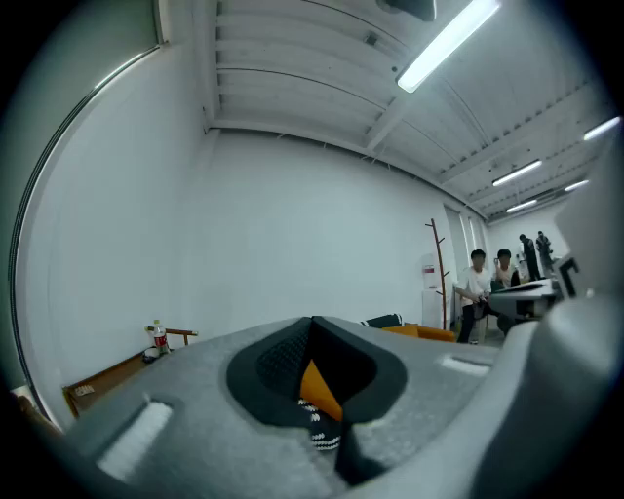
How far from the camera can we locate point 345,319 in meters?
1.302

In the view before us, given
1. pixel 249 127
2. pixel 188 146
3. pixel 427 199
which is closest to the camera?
pixel 188 146

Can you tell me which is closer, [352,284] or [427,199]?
[352,284]

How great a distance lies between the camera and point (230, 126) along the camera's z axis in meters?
1.240

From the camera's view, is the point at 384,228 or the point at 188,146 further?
the point at 384,228

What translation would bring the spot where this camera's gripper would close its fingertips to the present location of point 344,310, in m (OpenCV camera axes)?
(0.301, 0.559, 1.210)

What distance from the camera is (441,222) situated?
7.287ft

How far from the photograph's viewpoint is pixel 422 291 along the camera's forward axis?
5.519 ft

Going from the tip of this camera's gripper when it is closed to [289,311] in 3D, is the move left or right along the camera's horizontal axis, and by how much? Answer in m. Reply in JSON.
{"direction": "left", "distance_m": 0.202}

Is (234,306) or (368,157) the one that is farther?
(368,157)

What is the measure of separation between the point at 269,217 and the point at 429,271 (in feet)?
6.739

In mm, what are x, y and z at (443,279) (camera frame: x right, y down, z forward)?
(1480, 374, 1322)

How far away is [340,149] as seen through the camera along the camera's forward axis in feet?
5.830

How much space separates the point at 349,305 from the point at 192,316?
1.385 metres

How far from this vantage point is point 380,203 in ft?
5.788

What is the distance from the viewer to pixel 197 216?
1.094 meters

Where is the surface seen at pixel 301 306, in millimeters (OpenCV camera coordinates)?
(-89, 520, 1213)

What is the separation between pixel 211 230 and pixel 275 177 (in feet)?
2.616

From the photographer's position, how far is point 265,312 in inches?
43.91

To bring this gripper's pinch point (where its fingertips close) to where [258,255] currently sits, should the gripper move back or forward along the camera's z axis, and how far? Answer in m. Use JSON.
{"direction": "forward", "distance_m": 1.089}

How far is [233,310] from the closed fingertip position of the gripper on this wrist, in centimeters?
121.9

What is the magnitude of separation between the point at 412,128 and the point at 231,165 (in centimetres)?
228.2

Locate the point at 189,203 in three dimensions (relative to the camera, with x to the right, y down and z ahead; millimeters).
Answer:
(-1111, -392, 1083)

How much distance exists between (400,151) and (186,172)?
108.37 inches

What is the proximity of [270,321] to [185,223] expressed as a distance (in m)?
1.116

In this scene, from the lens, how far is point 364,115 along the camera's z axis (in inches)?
53.00

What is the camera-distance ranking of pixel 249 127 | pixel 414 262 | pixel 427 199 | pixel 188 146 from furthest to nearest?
pixel 427 199 → pixel 414 262 → pixel 249 127 → pixel 188 146
